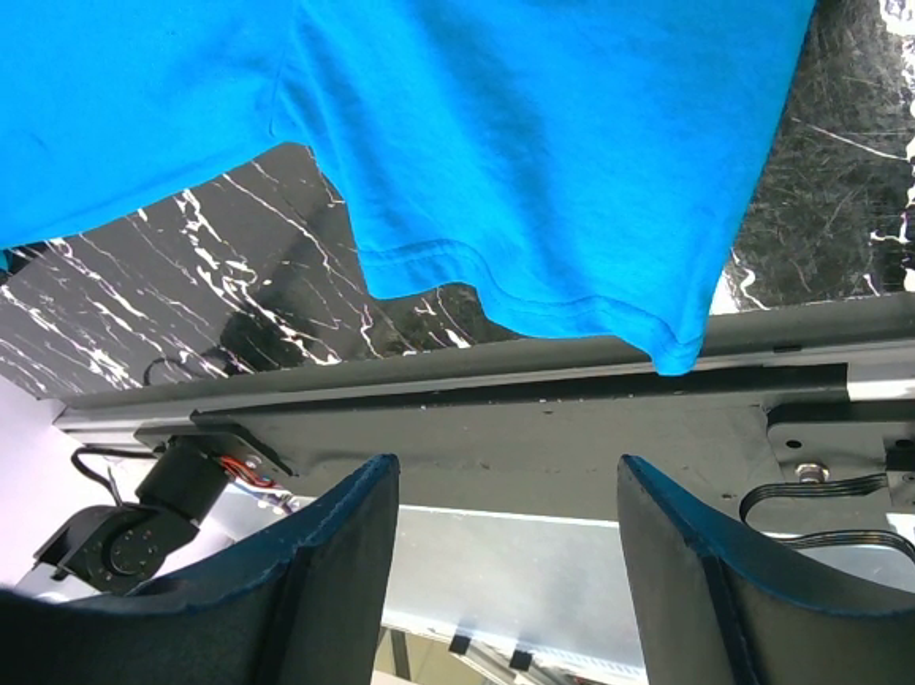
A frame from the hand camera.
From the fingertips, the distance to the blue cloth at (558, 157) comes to 0.104 metres.
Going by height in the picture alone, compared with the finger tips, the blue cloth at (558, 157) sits higher.
